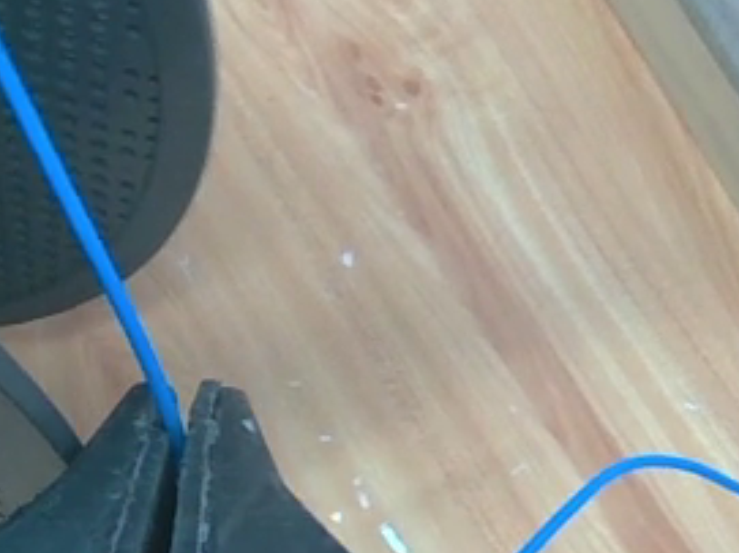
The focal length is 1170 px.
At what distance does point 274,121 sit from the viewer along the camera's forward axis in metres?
0.302

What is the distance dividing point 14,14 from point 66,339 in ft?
0.399

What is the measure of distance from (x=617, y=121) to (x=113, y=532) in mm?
260

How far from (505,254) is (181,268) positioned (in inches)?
3.23

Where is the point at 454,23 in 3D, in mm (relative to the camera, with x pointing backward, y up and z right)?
(-334, 71, 23)

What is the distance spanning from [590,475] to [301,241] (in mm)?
87

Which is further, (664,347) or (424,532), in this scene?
(664,347)

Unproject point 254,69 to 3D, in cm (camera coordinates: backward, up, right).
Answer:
(-30.9, 5.5, -3.1)

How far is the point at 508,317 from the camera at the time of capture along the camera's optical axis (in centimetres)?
29.1

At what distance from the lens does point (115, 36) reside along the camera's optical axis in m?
0.153

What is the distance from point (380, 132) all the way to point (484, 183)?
3.0 centimetres

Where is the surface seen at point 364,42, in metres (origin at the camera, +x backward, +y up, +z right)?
(-0.322, 0.064, -0.002)

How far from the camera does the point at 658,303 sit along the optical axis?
11.95 inches

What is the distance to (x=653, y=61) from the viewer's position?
34.0cm

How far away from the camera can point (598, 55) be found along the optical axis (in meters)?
0.340

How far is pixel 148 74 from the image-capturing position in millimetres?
159

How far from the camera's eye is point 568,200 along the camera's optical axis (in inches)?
12.32

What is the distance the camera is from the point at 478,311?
11.40 inches

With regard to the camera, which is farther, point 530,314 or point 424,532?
point 530,314
